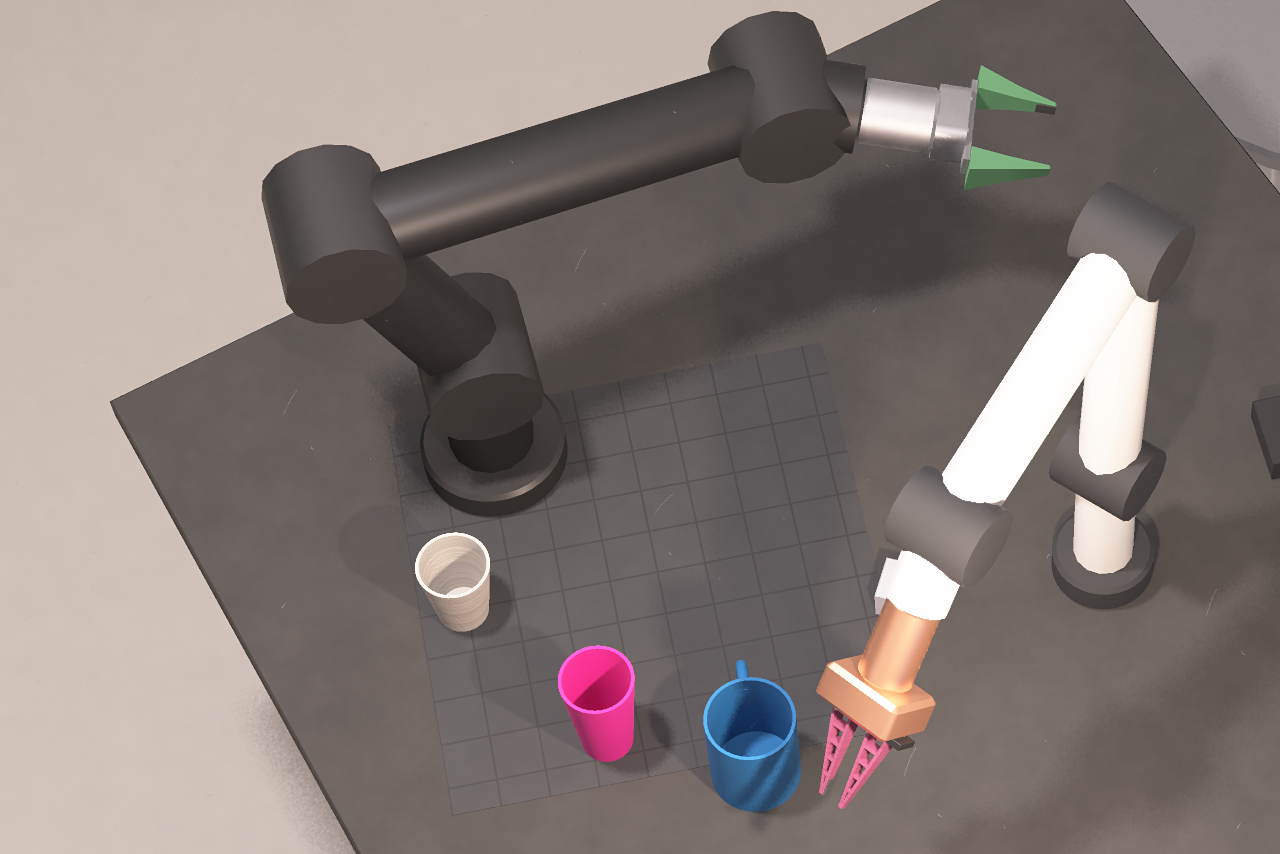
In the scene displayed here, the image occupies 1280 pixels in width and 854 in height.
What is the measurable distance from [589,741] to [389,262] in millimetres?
477

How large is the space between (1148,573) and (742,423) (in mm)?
411

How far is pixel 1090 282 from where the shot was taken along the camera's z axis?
286.2 cm

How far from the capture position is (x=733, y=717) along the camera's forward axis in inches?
126.07

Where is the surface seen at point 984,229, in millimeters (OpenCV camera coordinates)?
(331, -190, 3504)

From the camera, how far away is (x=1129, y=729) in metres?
3.21

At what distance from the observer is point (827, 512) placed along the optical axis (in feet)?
10.99

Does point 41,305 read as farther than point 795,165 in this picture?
Yes

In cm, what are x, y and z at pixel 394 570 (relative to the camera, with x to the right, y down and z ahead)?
(-22.6, 13.2, 335.6)

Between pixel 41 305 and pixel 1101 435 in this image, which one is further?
pixel 41 305

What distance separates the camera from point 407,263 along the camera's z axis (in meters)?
3.10

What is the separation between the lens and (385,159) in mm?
4742

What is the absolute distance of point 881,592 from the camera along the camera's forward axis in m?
3.26

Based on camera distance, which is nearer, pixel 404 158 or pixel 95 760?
pixel 95 760

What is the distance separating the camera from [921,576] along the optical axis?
112.86 inches

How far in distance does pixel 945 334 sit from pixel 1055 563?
0.29 metres

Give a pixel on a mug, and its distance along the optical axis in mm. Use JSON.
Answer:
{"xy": [752, 742], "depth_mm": 3228}

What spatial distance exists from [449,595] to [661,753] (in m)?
0.23
